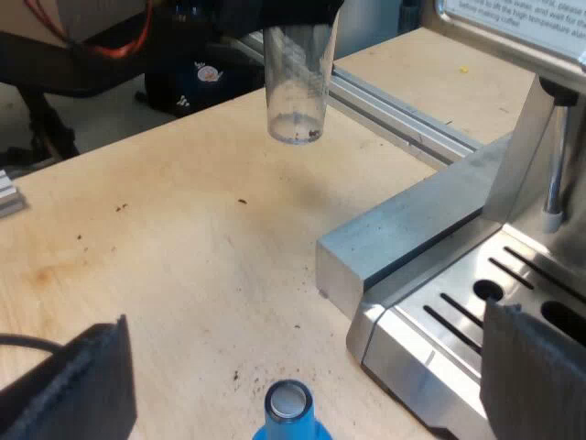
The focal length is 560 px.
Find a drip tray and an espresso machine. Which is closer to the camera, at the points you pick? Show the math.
Drip tray: pixel (424, 352), depth ≈ 31.5 cm
Espresso machine: pixel (456, 280), depth ≈ 35.3 cm
Compare the depths: 31.5 < 35.3
Answer: drip tray
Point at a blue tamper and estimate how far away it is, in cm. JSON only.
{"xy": [289, 417], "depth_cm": 27.3}
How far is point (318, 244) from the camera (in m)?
0.391
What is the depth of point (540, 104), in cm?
32.9
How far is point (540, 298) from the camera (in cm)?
34.1
